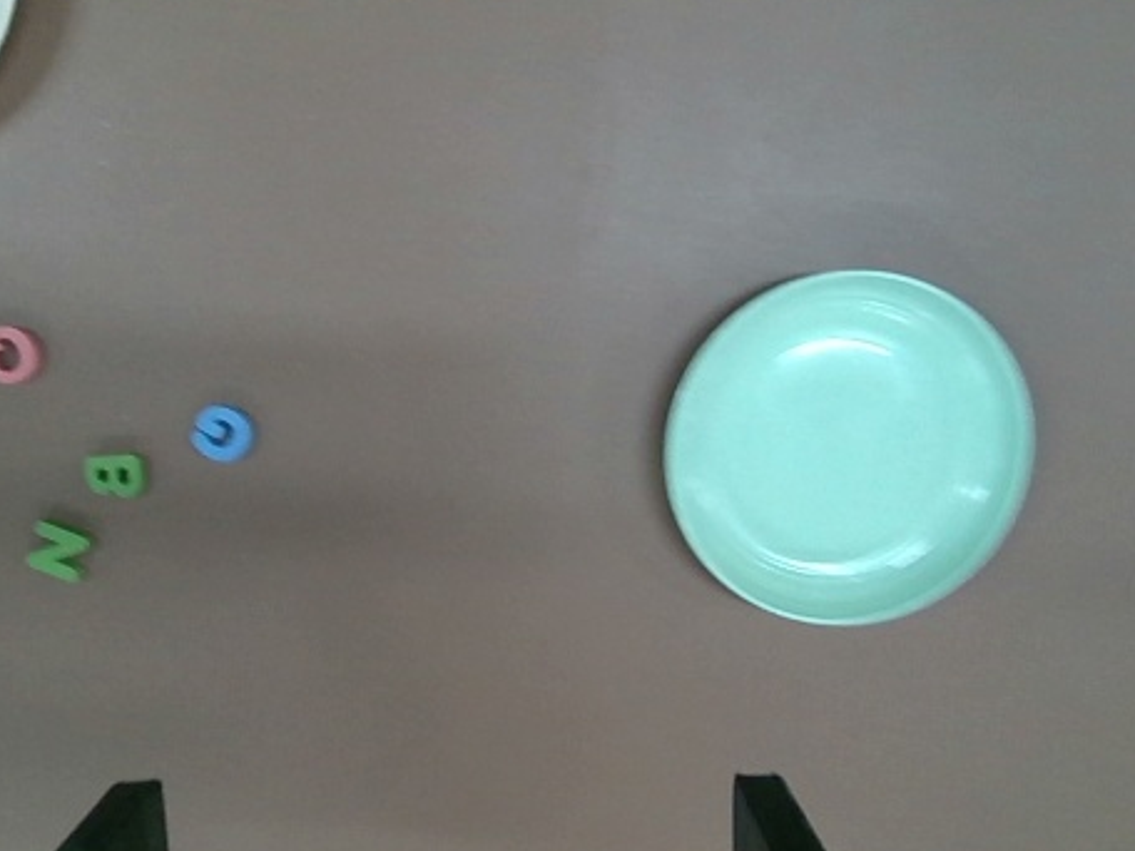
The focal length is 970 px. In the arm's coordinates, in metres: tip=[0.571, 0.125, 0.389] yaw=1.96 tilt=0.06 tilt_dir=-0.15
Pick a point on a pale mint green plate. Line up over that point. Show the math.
Pale mint green plate: at (847, 446)
Where the gripper would land: (509, 433)
Offset right in the picture ≈ 0.193 m
Offset up in the picture ≈ -0.010 m
Picture right, in the arm's axes = (cos(yaw), sin(yaw)) = (cos(1.96), sin(1.96)) = (-0.379, 0.925)
Picture up, in the arm's axes = (-sin(yaw), cos(yaw)) = (-0.925, -0.379)
Move = offset right × picture right + offset up × picture up = 0.193 × (-0.379, 0.925) + (-0.010) × (-0.925, -0.379) = (-0.064, 0.182) m
Target = tip + move = (0.571, 0.125) + (-0.064, 0.182) = (0.507, 0.307) m
Distance to move = √((-0.064)² + 0.182²) = 0.193 m
Lined up to begin with (within 0.02 m)? 0.193 ≥ 0.02, so no
